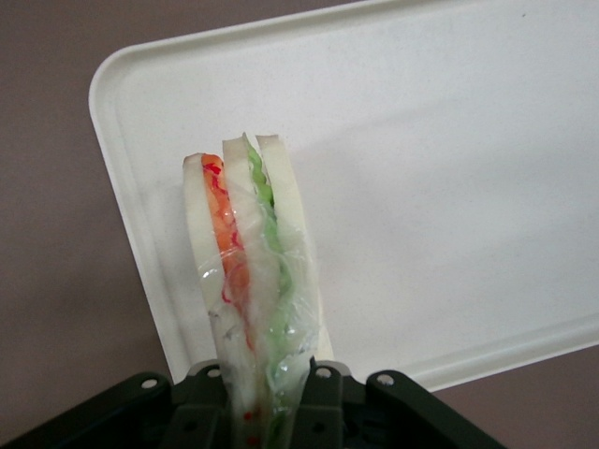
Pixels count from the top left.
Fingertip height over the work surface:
9 cm
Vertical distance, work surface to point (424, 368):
0 cm
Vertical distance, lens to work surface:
24 cm
